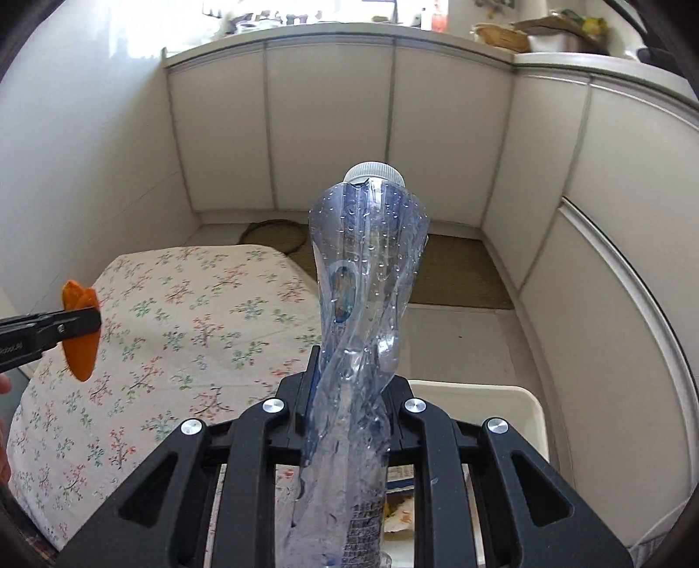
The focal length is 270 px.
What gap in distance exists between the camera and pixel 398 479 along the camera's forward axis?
0.329 meters

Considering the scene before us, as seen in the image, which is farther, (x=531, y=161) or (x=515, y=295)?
(x=515, y=295)

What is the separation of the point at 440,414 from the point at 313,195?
95.5cm

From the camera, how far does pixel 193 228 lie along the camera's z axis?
3.415ft

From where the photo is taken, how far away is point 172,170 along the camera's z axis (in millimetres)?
816

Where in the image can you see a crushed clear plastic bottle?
[367,271]

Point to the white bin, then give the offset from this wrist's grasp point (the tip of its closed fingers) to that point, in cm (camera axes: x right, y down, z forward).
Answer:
(516, 402), offset (22.9, 11.5, 15.3)

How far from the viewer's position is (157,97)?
59.0 cm

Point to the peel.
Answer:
[81,332]

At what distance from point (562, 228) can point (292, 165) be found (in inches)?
33.39

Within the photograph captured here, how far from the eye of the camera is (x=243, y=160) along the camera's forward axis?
0.850 m

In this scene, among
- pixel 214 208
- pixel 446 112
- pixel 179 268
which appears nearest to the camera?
pixel 179 268

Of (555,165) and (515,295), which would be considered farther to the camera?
(515,295)

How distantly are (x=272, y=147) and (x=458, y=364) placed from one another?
88.6 centimetres

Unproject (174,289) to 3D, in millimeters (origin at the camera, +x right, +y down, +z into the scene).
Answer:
(-291, 0, 397)

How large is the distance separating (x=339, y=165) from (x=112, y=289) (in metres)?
0.769

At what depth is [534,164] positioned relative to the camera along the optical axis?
55.2 cm

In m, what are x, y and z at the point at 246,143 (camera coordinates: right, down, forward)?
(-0.344, -0.514, 0.804)

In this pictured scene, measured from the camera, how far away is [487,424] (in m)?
0.065

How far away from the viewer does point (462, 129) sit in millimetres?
709
